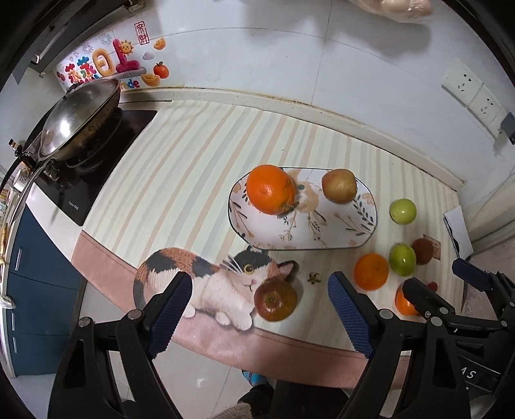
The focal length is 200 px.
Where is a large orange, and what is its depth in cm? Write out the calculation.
Position in the image: (270, 190)
Edges: (246, 188), (295, 191)
Span in pixels = √((295 - 246)² + (191 - 188)²) = 49 px
True span ≈ 7.6 cm
Distance from the camera = focal length · true span / span in pixels = 200 · 7.6 / 49 = 31.0 cm
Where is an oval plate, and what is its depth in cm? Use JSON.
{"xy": [319, 223], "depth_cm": 34.4}
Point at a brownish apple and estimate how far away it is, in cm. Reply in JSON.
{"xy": [274, 297], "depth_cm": 25.4}
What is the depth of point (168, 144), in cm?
42.8
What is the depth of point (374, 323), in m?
0.064
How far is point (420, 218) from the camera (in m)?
0.356
